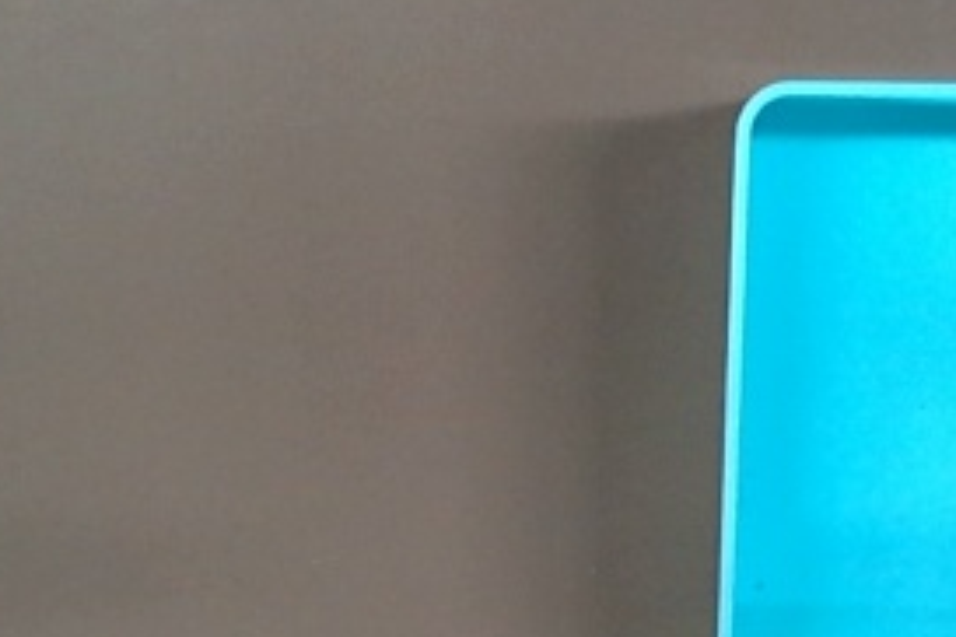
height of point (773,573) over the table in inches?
0.0 inches.
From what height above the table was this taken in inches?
19.3 inches.
